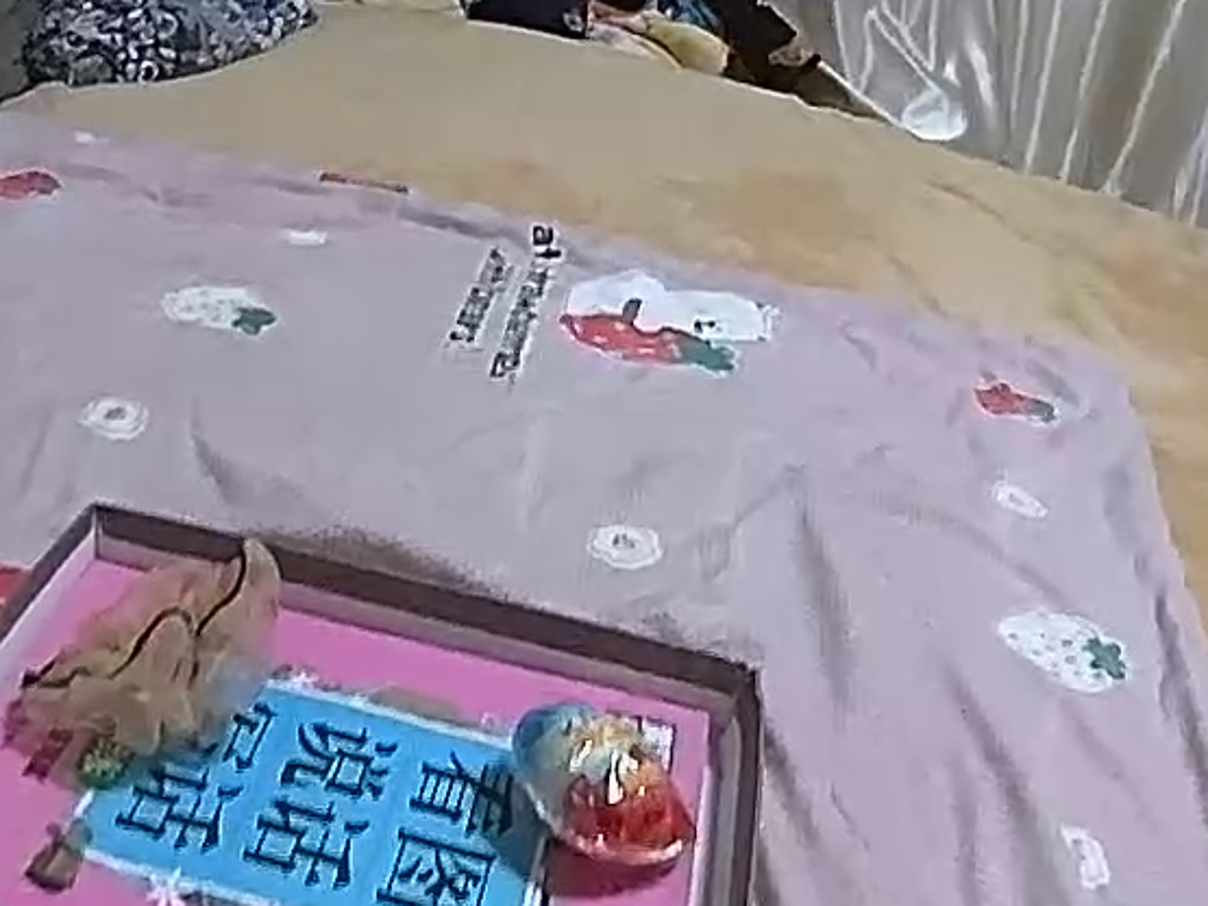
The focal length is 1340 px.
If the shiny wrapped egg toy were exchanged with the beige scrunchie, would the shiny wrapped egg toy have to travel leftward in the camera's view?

yes

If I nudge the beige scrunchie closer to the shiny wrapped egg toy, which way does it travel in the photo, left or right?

right

